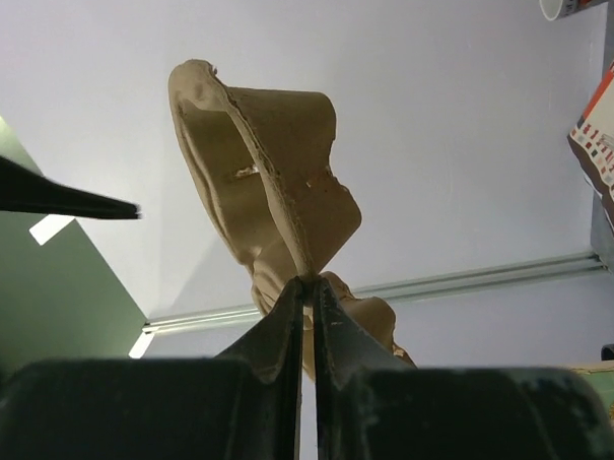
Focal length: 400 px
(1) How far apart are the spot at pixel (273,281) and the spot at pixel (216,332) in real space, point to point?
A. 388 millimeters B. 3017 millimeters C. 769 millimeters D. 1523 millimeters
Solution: C
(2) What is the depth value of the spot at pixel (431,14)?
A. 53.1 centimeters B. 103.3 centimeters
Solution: A
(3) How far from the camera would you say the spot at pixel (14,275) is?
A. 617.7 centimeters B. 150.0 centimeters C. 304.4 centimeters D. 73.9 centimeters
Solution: B
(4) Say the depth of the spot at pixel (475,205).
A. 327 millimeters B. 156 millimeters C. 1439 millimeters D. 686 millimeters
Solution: D
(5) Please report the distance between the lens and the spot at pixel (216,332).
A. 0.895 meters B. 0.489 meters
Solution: A
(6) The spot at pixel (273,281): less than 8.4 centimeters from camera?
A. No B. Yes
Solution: A
